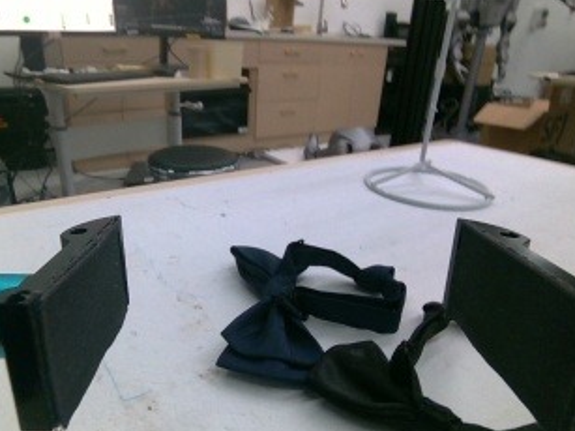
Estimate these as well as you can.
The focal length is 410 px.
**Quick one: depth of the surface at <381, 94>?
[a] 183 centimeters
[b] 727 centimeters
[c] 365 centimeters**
c

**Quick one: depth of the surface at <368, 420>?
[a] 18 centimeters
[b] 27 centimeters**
a

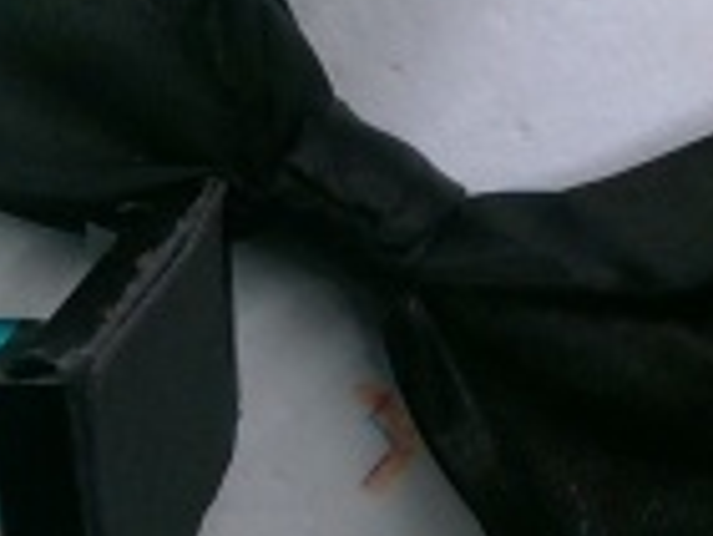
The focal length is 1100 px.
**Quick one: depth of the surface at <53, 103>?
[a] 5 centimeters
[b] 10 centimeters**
b

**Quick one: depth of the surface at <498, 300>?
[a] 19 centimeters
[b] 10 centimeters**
b

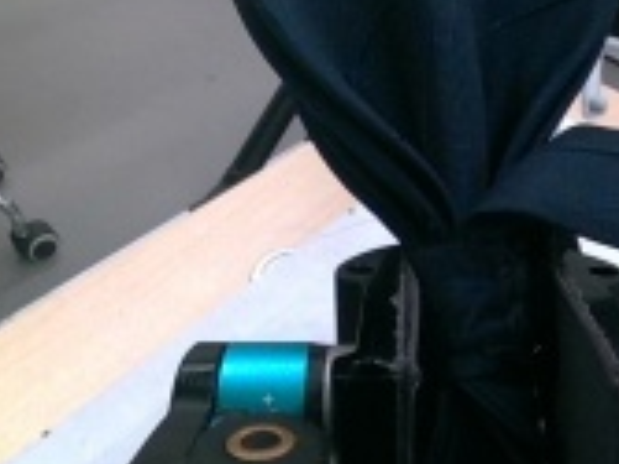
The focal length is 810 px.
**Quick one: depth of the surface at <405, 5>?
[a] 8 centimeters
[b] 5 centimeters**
a

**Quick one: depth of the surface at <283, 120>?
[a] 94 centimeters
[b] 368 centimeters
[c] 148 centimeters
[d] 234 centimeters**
c

